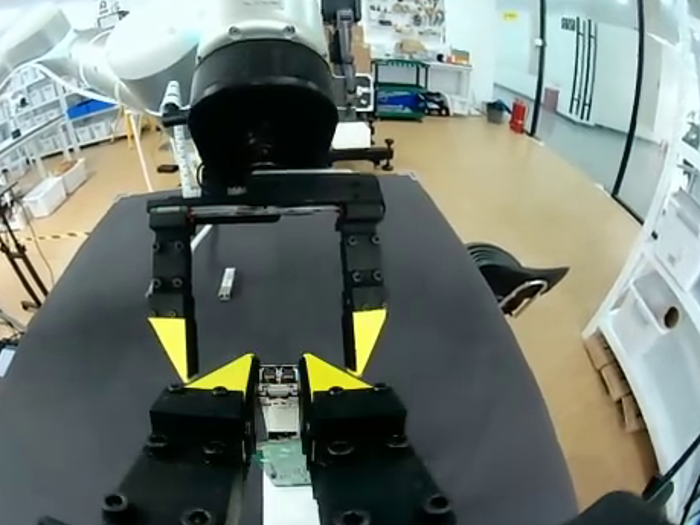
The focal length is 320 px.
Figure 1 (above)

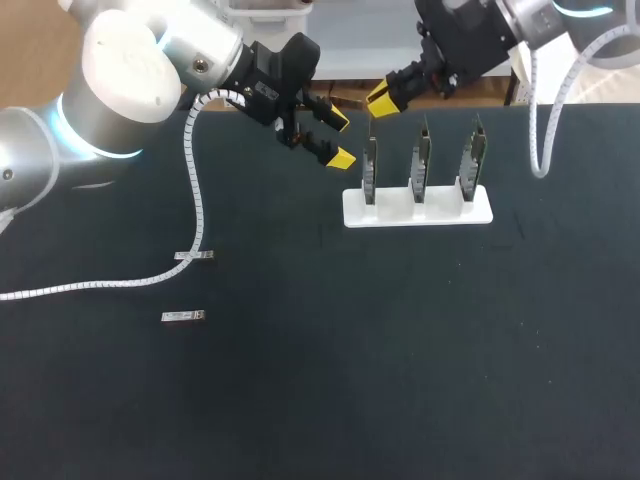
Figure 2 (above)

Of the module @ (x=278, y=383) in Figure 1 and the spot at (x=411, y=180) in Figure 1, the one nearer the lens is the module @ (x=278, y=383) in Figure 1.
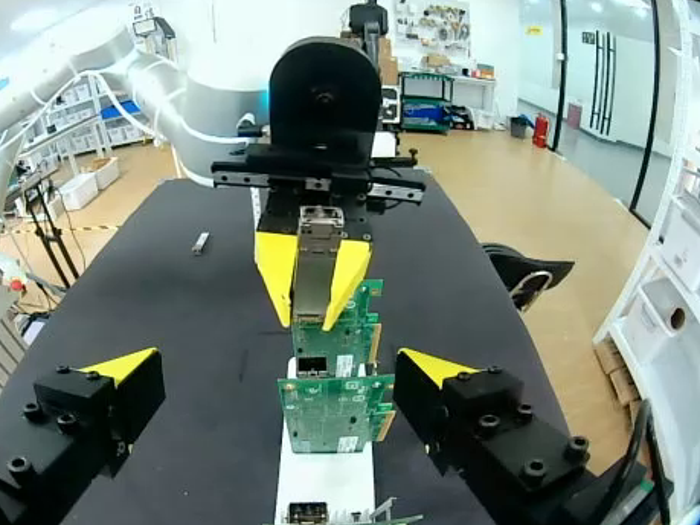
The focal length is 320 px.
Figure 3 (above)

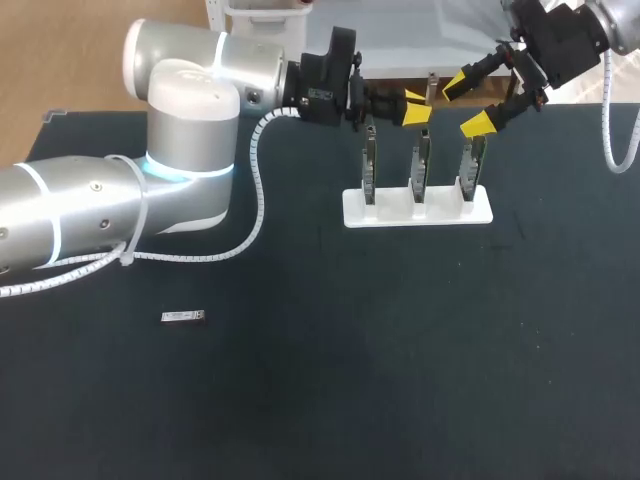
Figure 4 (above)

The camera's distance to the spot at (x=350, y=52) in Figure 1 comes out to 185.4 centimetres.
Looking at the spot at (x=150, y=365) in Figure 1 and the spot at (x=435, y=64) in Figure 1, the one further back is the spot at (x=435, y=64) in Figure 1.
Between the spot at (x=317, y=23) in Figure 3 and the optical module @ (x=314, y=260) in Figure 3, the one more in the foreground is the optical module @ (x=314, y=260) in Figure 3.
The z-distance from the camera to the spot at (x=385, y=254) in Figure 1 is 47.4 centimetres.
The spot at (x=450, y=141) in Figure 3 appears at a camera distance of 334.0 centimetres.
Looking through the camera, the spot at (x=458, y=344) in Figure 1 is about 35.3 centimetres away.
